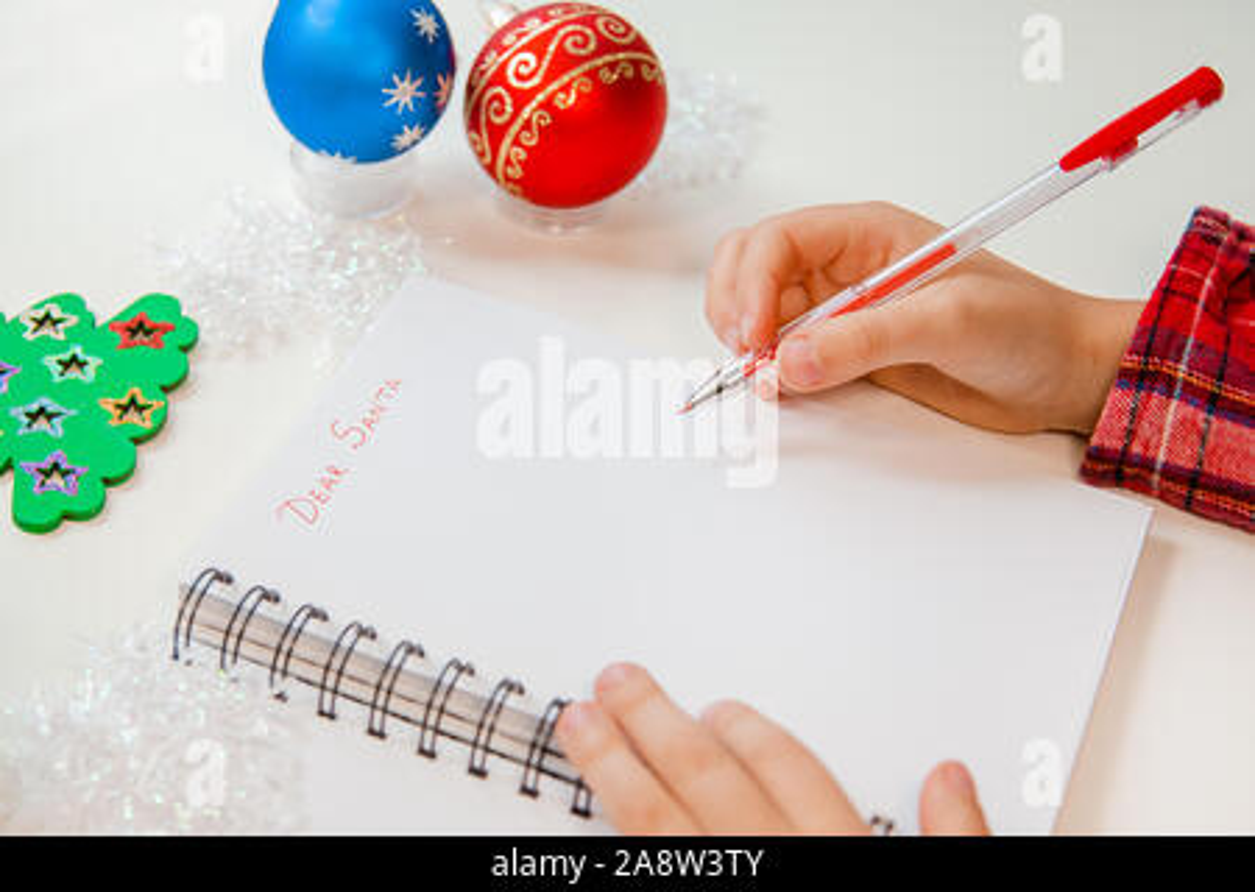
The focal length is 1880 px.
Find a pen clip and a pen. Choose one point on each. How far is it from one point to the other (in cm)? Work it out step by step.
Pen clip: at (1147, 121), depth ≈ 39.9 cm
Pen: at (994, 218), depth ≈ 41.5 cm
Difference across the image ≈ 3.5 cm
Depth difference = 41.5 − 39.9 = 1.6 cm
Distance = √(difference across the image² + depth difference²) = √(3.5² + 1.6²) = 3.8 cm
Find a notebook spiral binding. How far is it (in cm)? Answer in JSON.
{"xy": [377, 684], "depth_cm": 38.5}
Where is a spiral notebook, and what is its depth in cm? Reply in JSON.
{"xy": [653, 572], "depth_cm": 40.5}
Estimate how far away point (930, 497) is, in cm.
42.6
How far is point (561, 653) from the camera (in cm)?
39.2
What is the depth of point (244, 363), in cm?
44.2
